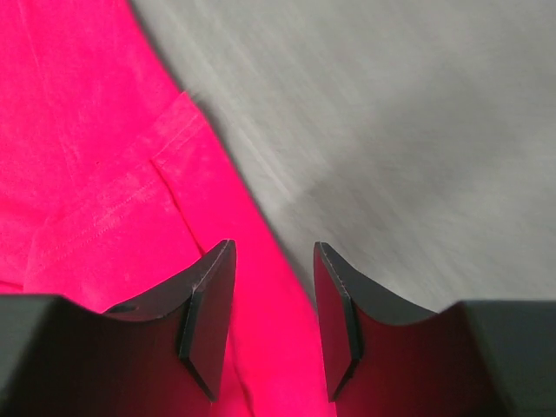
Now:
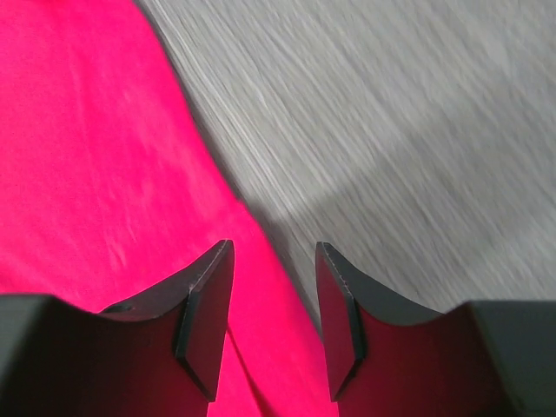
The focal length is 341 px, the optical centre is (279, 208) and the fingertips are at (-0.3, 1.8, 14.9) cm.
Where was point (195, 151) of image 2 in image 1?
[140, 49]
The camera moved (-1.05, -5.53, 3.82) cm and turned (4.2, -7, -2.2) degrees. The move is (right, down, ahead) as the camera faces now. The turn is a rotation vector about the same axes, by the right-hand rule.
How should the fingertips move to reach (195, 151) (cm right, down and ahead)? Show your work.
Same point in image 1: (140, 49)
Lens distortion: small
With the camera's turn undone = (140, 49) rotated by (-4.2, 7, 2.2) degrees = (195, 80)
Parallax in y = 80 - 151 = -71 px
Pixels from centre = 80 - 208 = -128 px
Depth = (focal length · move down - pixels from centre · move ahead) / parallax = (341 · (-5.53) - (-128) · 3.82) / (-71) = (-1885.73 - (-488.96)) / (-71) = -1396.77 / (-71) = 19.7 cm
Right of the camera = (x - centre x) · depth / focal length = (195 - 279) · 19.7 / 341 = -4.9 cm
Down from the camera = (y - centre y) · depth / focal length = (151 - 208) · 19.7 / 341 = -3.3 cm
From the fingertips = (right, down, depth) - fingertips = (-4.9, -3.3, 19.7) - (-0.3, 1.8, 14.9) = (-4.6, -5.1, 4.8) cm
Would closing now pinch that exact spot? no
